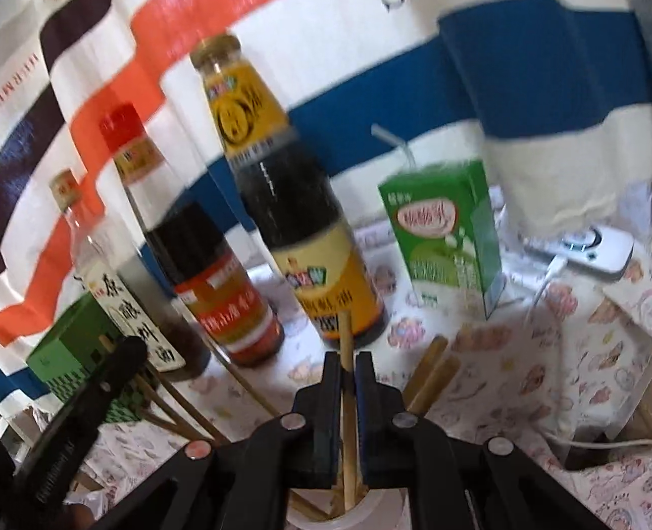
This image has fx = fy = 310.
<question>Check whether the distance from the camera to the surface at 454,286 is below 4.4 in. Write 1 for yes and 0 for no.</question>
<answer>0</answer>
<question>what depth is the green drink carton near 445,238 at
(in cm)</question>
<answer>Close to 18.8 cm.</answer>
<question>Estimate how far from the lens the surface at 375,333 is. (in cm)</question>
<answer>Approximately 23.2 cm.</answer>
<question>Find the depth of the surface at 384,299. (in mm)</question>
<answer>272 mm, roughly.</answer>
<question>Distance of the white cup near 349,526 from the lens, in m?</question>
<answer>0.157 m.</answer>
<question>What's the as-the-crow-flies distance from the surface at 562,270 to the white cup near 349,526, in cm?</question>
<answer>Best guess: 24.4 cm.</answer>
